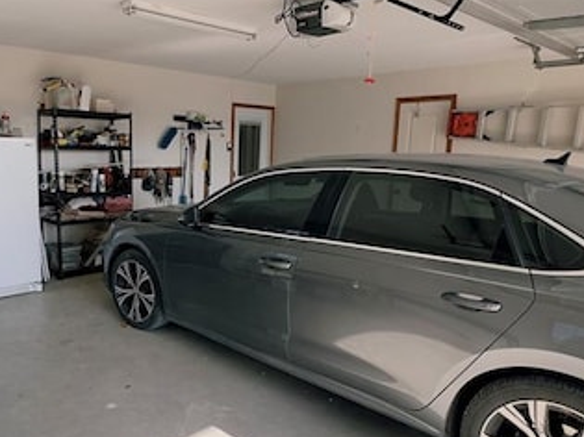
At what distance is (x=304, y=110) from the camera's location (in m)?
7.13

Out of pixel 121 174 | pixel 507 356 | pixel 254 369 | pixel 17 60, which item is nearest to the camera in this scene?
pixel 507 356

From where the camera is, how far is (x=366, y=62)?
5402 mm

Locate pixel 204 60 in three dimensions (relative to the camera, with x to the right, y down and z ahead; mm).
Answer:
(-1027, -1779, 5191)

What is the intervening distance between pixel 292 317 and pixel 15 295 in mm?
2932

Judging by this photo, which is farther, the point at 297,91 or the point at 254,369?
the point at 297,91

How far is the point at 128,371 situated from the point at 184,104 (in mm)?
4225

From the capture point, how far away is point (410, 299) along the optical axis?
6.71ft

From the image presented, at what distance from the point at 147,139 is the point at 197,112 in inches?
35.2

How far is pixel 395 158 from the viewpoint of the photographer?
244 cm

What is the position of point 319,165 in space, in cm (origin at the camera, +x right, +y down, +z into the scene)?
(11, -28, 253)

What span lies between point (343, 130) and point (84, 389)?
5140 millimetres

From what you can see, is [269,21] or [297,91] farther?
[297,91]

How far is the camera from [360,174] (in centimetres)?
240

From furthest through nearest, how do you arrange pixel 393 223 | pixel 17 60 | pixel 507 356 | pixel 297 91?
pixel 297 91 > pixel 17 60 > pixel 393 223 > pixel 507 356

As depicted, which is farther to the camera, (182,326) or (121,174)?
(121,174)

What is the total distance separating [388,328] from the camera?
2.11 meters

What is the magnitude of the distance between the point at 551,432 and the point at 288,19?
2.64 metres

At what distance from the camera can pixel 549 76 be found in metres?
5.28

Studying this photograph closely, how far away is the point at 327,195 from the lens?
8.05 ft

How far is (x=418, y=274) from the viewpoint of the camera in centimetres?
204

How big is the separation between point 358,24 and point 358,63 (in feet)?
5.88

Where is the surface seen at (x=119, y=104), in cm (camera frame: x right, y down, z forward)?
(-208, -136, 530)
